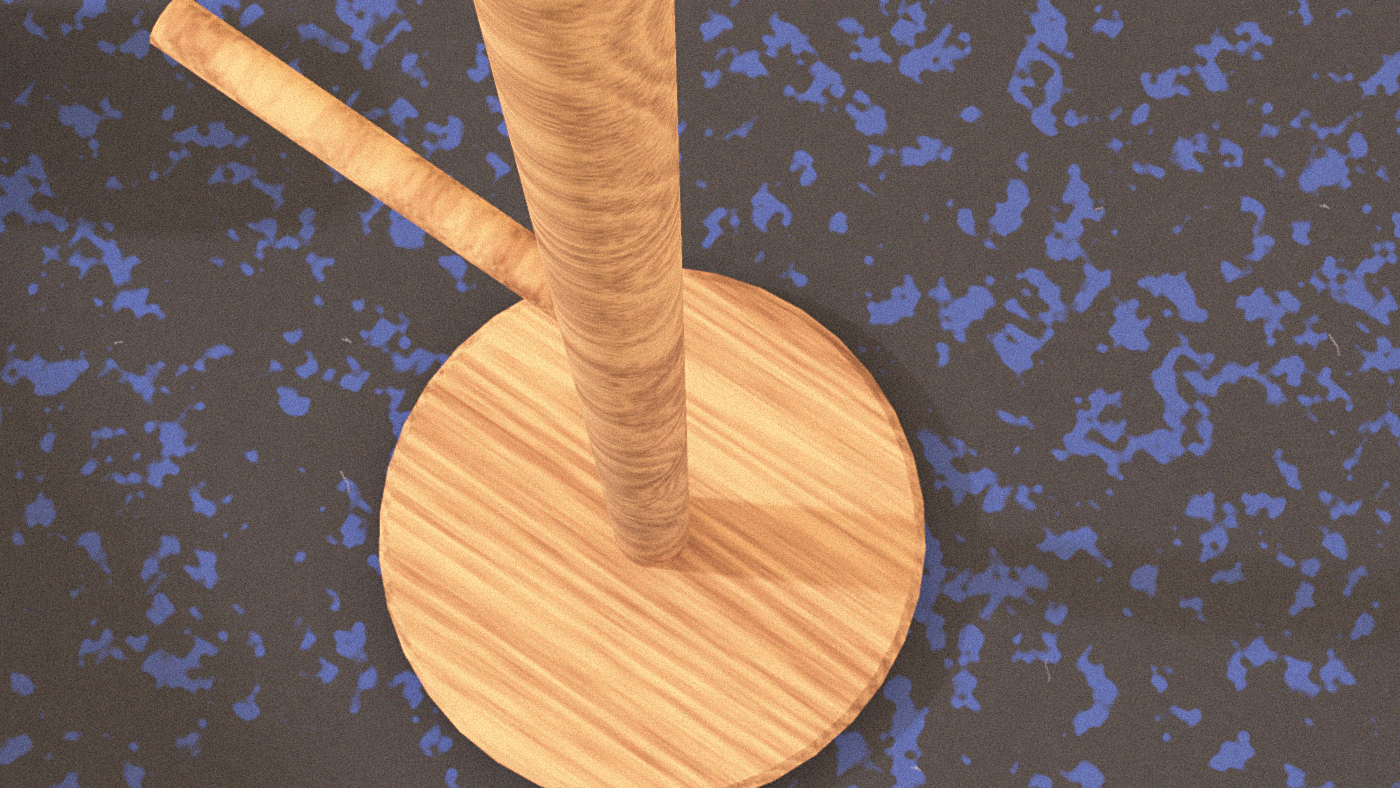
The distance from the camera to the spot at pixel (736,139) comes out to 66.4 cm.
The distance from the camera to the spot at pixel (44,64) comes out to 66.9 cm.
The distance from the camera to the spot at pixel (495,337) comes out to 63.9 cm.
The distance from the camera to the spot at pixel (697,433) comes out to 63.4 cm.
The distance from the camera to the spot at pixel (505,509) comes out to 63.0 cm.
